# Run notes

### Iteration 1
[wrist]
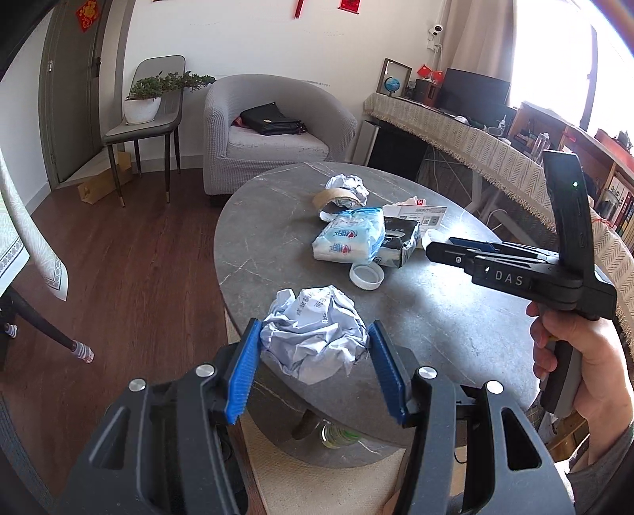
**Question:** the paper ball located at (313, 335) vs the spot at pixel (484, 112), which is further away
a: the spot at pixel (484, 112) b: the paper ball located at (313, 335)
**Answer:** a


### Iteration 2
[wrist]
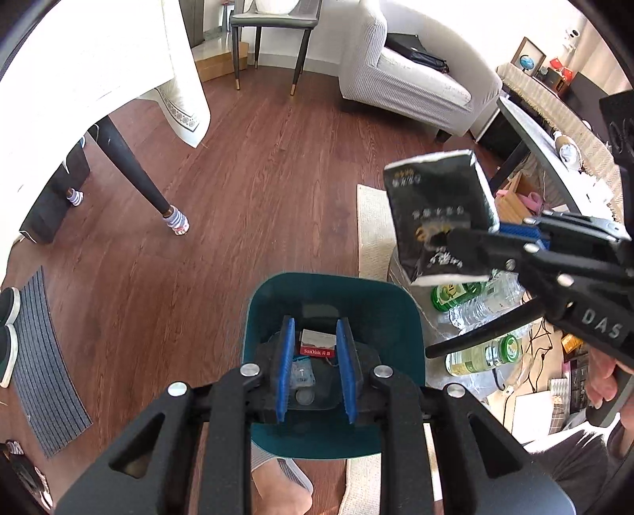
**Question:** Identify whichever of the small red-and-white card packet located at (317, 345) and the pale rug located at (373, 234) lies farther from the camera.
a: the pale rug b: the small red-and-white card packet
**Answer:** a

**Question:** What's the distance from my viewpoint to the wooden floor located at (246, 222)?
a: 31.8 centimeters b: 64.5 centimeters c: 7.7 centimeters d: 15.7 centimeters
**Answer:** b

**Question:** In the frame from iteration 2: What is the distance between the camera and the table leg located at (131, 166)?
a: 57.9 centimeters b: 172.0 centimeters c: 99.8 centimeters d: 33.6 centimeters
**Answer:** d


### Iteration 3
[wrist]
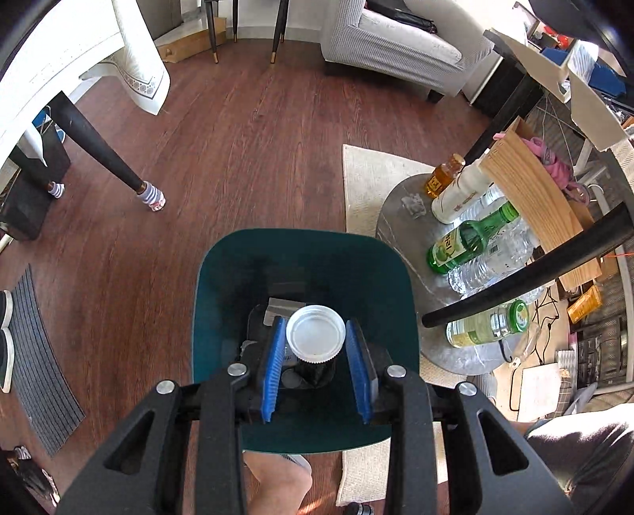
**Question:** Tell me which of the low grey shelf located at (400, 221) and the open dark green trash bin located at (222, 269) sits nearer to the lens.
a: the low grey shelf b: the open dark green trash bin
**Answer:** b

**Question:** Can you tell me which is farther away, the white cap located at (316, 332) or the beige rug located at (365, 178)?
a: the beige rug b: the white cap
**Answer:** a

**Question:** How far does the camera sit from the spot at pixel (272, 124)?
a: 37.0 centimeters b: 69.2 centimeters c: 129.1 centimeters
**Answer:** b

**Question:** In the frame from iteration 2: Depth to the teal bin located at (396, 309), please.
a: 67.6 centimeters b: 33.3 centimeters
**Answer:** b


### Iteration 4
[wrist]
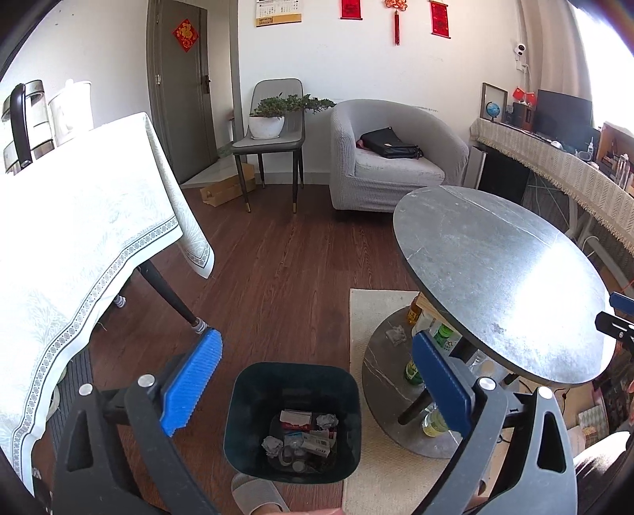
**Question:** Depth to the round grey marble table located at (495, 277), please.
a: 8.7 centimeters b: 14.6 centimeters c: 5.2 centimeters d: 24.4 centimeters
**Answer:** d


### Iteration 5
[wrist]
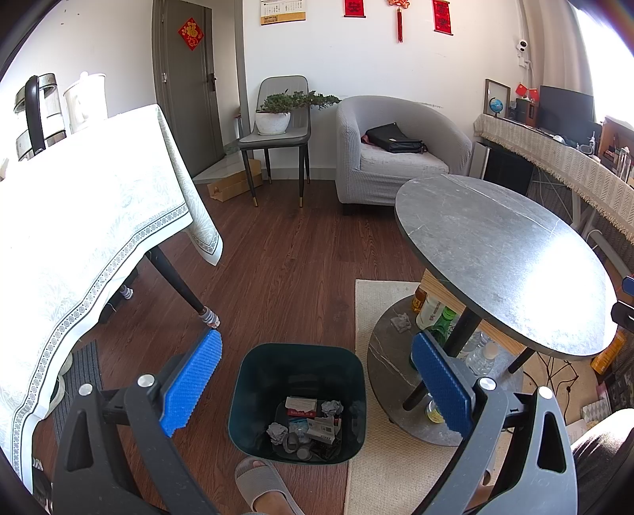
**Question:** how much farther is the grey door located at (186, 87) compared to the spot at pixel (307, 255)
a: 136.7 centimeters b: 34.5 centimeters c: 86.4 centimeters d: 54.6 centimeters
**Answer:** d

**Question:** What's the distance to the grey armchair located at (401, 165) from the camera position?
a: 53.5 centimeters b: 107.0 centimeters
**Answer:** b

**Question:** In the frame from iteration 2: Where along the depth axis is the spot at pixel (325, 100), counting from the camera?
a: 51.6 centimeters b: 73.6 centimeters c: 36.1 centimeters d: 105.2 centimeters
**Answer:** d

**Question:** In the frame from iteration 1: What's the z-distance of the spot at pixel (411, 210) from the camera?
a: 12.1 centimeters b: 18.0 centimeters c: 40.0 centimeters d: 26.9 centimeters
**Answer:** d


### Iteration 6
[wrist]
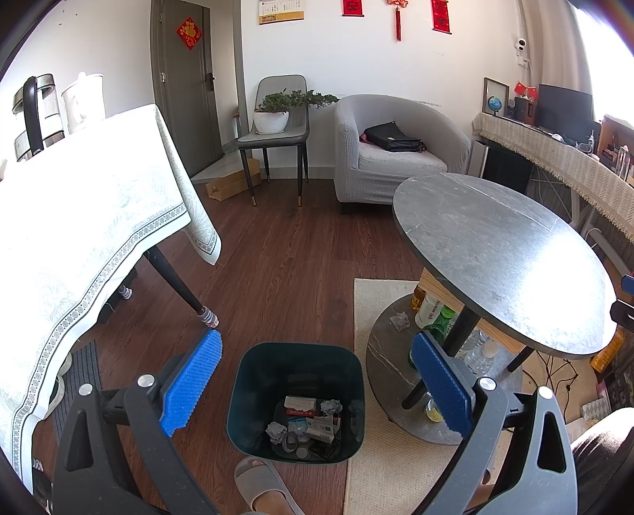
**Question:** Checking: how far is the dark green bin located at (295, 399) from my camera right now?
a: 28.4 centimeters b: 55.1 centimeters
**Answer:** b

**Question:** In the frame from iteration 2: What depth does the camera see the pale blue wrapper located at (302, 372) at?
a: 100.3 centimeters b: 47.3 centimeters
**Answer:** b

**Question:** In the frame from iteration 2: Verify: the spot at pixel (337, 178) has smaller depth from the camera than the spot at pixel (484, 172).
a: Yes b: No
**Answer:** a

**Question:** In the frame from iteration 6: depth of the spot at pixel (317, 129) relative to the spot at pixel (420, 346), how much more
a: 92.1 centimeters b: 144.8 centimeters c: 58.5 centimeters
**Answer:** b

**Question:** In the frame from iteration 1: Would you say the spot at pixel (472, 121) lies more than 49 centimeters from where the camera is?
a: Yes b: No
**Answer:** a

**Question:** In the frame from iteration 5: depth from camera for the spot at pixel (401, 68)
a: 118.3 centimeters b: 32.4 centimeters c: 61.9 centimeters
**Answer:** a

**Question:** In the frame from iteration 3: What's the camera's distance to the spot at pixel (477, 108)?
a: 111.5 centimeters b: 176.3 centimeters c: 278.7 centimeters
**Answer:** a

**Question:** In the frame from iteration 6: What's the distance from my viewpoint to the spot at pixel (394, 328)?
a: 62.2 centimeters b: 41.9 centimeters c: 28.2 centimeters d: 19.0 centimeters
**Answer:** a

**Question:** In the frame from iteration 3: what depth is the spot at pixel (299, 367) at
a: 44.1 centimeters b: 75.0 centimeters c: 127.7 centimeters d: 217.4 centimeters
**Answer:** a

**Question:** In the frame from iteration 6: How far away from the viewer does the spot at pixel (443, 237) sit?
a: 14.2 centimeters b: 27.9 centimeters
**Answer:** b

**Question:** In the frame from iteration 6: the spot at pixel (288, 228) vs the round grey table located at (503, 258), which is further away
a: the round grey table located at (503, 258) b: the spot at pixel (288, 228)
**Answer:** b

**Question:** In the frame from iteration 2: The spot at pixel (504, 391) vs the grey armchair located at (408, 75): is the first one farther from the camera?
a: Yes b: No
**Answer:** b

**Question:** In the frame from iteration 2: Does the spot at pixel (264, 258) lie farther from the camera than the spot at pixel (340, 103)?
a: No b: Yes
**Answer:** a

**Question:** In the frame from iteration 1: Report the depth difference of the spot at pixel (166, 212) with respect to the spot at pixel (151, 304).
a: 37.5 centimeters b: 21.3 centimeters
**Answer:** a

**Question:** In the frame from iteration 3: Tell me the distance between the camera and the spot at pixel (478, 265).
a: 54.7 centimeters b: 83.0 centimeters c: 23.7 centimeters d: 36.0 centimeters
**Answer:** d

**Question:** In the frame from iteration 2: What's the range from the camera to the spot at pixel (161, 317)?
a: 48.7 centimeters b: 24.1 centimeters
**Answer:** a

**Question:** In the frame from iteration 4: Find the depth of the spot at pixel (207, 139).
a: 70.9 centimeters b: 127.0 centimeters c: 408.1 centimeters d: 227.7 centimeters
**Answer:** d

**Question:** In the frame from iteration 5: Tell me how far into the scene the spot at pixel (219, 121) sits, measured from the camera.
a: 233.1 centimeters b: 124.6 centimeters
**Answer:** a

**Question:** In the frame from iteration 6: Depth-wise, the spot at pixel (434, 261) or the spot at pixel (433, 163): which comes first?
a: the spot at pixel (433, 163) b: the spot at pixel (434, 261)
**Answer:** b

